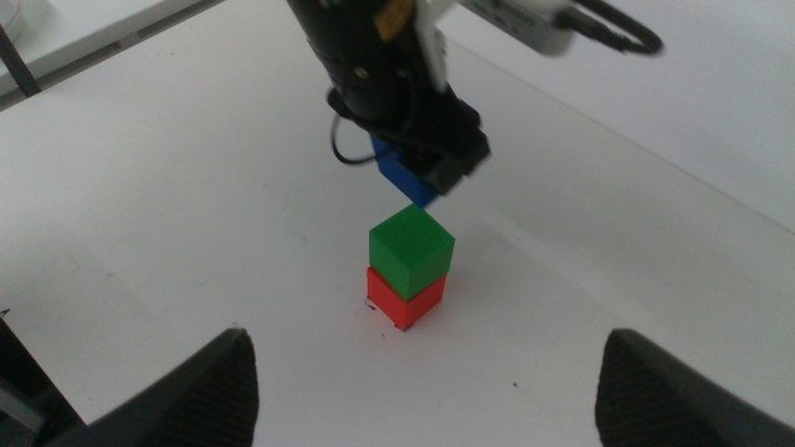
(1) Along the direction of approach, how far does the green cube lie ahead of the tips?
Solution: About 304 millimeters.
